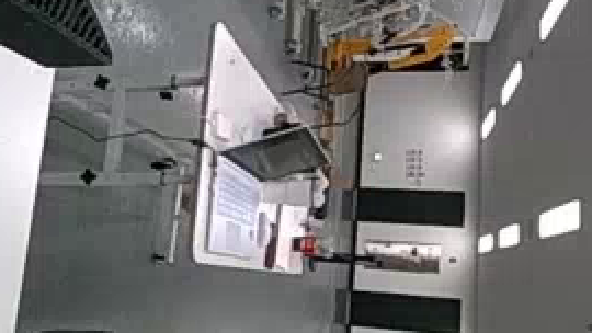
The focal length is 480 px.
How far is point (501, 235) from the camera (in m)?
7.488
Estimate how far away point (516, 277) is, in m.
6.472
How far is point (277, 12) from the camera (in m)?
3.904
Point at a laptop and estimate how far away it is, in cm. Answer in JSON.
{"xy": [286, 154], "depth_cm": 127.9}
